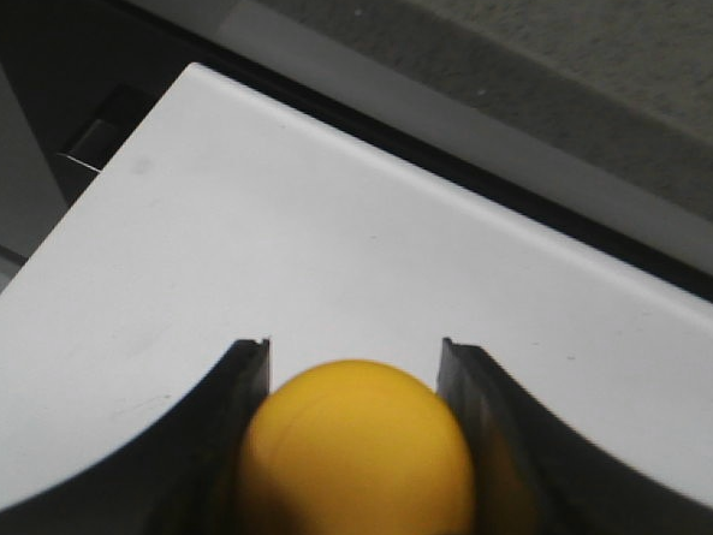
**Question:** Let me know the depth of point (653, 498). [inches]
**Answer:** 2.7

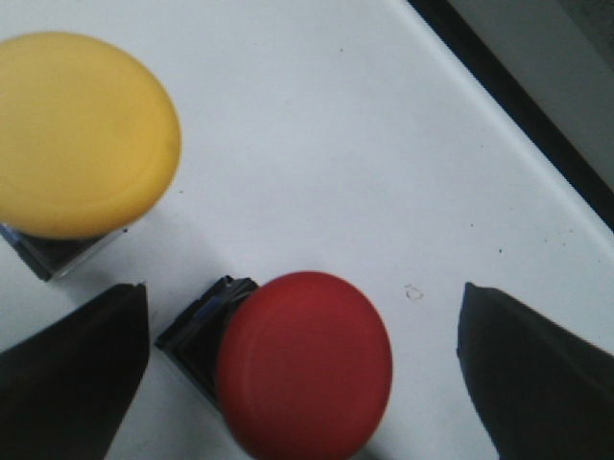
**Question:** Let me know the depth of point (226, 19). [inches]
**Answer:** 7.5

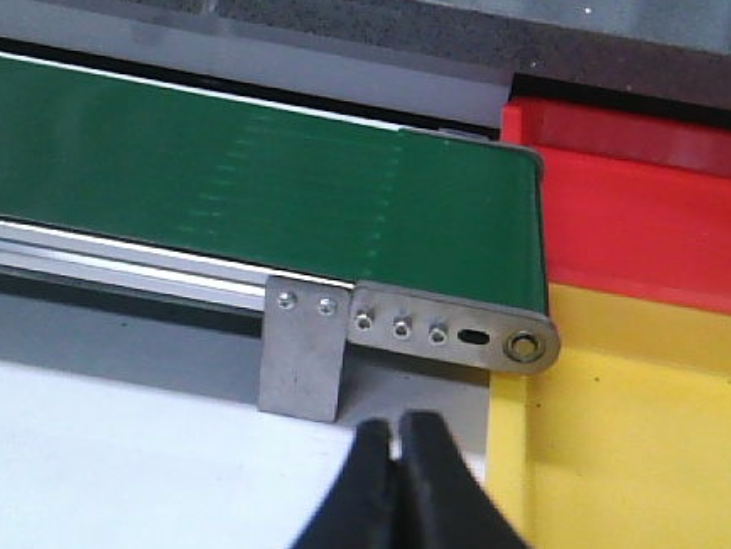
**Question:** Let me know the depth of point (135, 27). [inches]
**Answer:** 24.4

